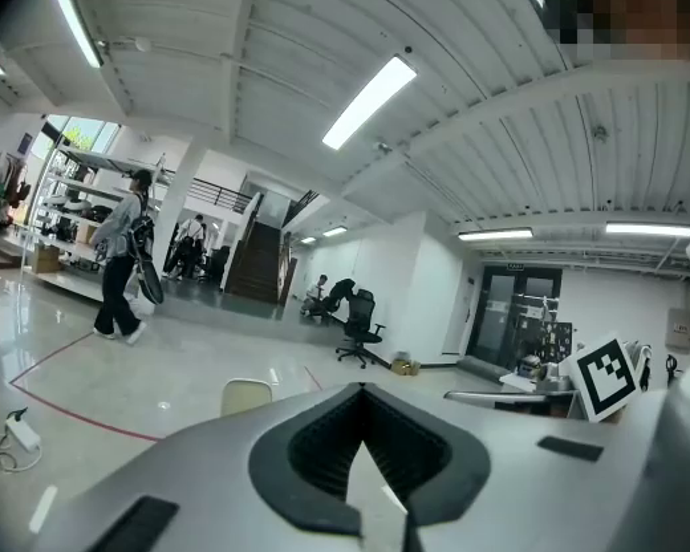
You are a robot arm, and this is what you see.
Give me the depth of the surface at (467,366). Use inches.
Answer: About 145.4 inches from the camera.
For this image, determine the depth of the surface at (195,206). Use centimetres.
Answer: 642.6 centimetres from the camera.
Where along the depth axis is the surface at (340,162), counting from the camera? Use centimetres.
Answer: It's roughly 274.3 centimetres from the lens.
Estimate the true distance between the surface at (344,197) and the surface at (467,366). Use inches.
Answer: It's about 171.0 inches.
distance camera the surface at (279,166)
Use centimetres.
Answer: 287.1 centimetres.
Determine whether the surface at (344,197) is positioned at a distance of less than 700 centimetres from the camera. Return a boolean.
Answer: true
